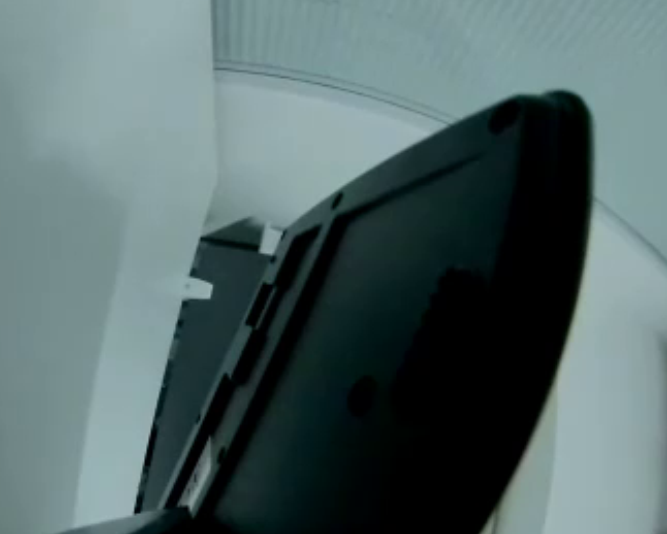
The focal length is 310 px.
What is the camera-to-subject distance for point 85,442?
0.217 m

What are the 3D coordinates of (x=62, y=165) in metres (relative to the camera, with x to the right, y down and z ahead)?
(-0.185, -0.089, 0.176)

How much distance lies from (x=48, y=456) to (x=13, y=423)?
6.6 centimetres

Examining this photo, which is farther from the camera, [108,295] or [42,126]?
[108,295]

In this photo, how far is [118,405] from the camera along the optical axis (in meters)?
0.302

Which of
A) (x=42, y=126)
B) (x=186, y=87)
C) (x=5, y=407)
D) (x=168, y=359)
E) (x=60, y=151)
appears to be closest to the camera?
(x=5, y=407)

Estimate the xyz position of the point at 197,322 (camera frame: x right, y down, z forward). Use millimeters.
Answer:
(-256, 99, 549)

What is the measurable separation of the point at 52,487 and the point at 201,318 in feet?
1.362

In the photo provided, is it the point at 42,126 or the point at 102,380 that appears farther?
the point at 102,380

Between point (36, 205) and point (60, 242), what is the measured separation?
41 millimetres

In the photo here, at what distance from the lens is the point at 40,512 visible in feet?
0.418

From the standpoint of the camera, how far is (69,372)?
19.4cm

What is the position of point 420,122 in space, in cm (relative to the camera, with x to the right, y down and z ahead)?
(18.7, -30.2, 68.3)

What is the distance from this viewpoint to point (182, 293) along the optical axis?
0.562 metres

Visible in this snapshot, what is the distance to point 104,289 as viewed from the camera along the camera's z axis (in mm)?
256

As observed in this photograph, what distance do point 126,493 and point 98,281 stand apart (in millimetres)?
375

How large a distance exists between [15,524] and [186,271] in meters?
0.527

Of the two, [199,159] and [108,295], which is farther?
[199,159]

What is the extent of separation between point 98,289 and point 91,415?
13.9 cm

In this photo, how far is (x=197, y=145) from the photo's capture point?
0.527 m

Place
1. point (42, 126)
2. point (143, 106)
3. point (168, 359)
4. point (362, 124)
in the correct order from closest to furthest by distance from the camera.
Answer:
point (42, 126) → point (143, 106) → point (168, 359) → point (362, 124)

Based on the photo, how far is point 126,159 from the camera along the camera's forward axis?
10.92 inches

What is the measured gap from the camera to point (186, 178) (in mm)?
495
